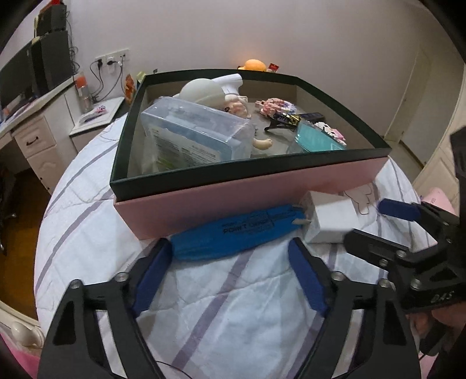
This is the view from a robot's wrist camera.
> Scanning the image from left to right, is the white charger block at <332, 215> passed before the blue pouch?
no
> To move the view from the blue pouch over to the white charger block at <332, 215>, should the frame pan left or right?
right
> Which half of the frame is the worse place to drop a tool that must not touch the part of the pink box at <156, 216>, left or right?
left
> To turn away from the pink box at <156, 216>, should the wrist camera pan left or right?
right
